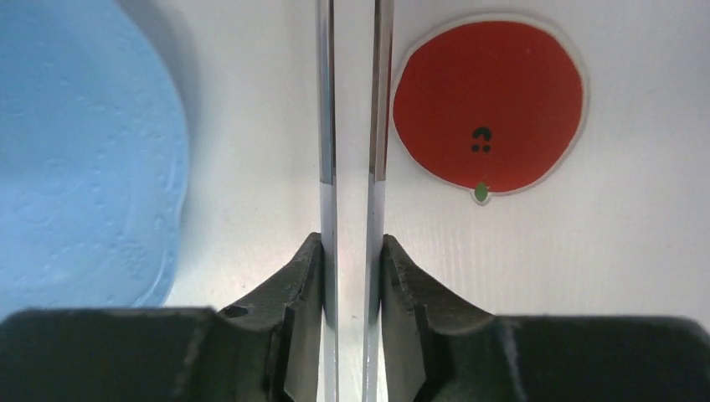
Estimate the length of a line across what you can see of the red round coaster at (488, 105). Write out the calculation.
True size ≈ 8.8 cm
Edges: (398, 81), (583, 121)
Size in the image = √((583 - 398)² + (121 - 81)²) = 189 px
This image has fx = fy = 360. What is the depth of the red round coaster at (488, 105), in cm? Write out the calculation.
Distance = focal length × true size / size in the image = 360 × 8.8 / 189 = 16.8 cm
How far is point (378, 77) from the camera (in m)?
0.166
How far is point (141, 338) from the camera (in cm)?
3.2
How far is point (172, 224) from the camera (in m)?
0.185
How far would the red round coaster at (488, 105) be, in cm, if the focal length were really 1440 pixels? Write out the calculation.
Distance = focal length × true size / size in the image = 1440 × 8.8 / 189 = 67.0 cm
